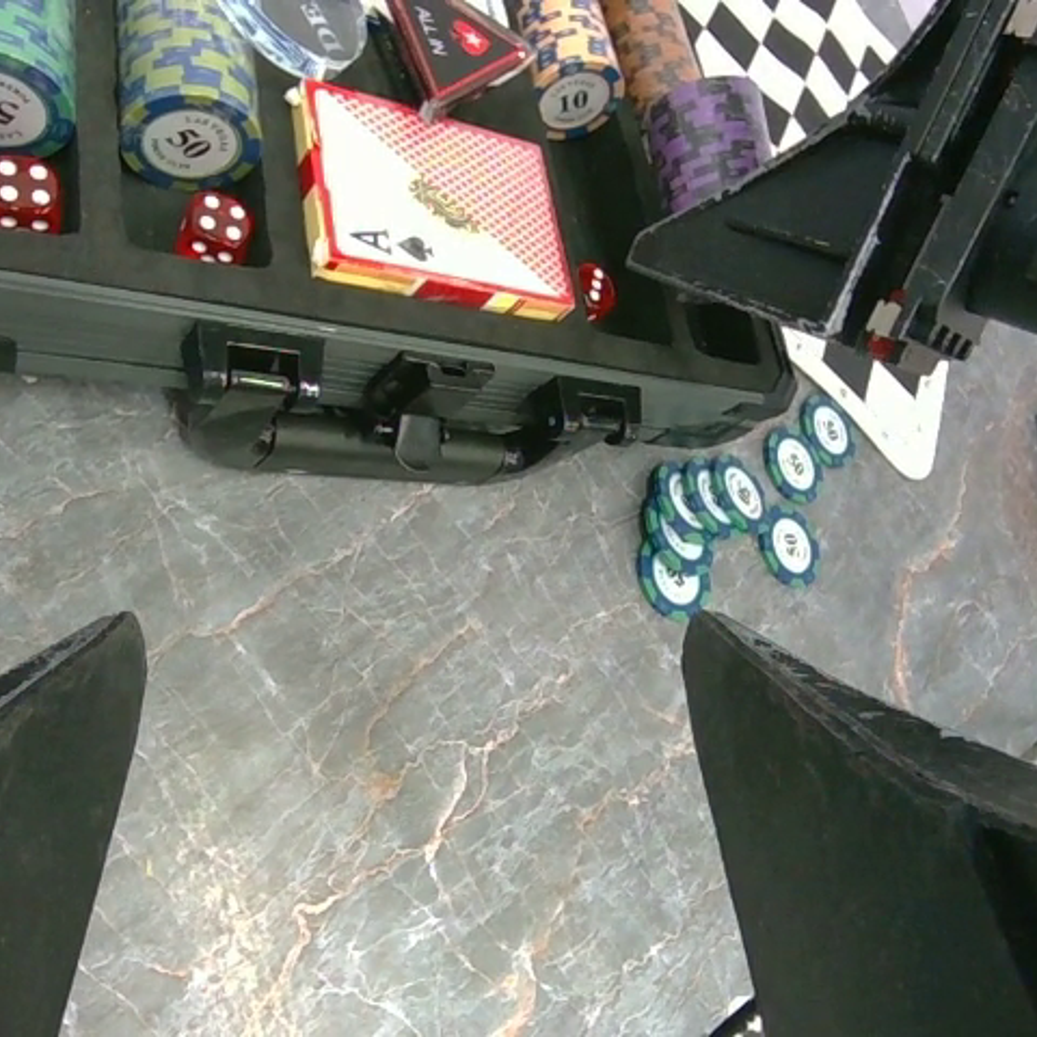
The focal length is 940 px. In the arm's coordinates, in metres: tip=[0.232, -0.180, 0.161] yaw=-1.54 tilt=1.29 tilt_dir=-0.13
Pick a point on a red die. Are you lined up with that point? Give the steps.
Red die: at (217, 227)
Where the gripper would land, going straight down: (161, 747)
Offset right in the image ≈ -0.014 m, ignoring height (the point only appears right of the landing spot because of the viewpoint)
Offset up in the image ≈ 0.134 m
Image right, in the arm's axes = (cos(yaw), sin(yaw)) = (cos(-1.54), sin(-1.54)) = (0.031, -1.000)
Image up, in the arm's axes = (-sin(yaw), cos(yaw)) = (1.000, 0.031)
Move = offset right × image right + offset up × image up = -0.014 × (0.031, -1.000) + 0.134 × (1.000, 0.031) = (0.134, 0.018) m
New position = tip + move = (0.232, -0.180) + (0.134, 0.018) = (0.366, -0.162) m
Distance to move = √(0.134² + 0.018²) = 0.135 m
Lined up (within 0.02 m)? 0.135 ≥ 0.02, so no
